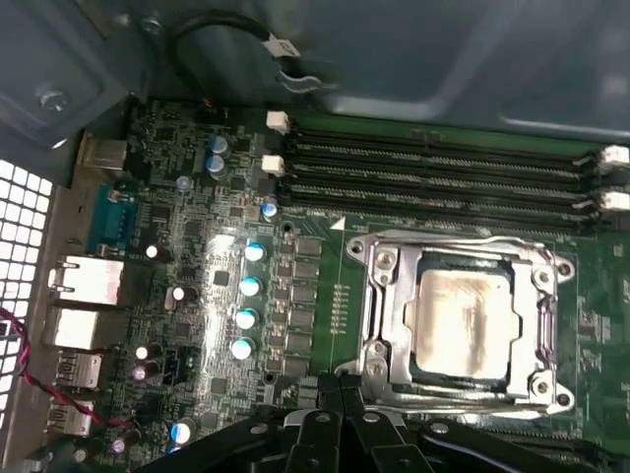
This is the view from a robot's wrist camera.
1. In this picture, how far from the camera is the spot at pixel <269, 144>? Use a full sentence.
Measured from the camera, the spot at pixel <269, 144> is 165 millimeters away.
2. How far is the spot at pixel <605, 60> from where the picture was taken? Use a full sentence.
Along the camera's viewing axis, the spot at pixel <605, 60> is 132 millimeters out.
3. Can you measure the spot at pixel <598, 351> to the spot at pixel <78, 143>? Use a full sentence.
A straight line from the spot at pixel <598, 351> to the spot at pixel <78, 143> would be 236 millimeters long.
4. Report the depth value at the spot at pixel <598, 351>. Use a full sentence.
From where the picture was taken, the spot at pixel <598, 351> is about 170 millimeters away.
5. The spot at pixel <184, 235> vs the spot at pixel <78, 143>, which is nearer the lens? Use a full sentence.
Between the spot at pixel <184, 235> and the spot at pixel <78, 143>, the lens is nearest to the spot at pixel <78, 143>.
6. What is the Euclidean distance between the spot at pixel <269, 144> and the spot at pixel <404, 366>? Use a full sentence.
Measured point to point, the spot at pixel <269, 144> and the spot at pixel <404, 366> are 109 millimeters apart.
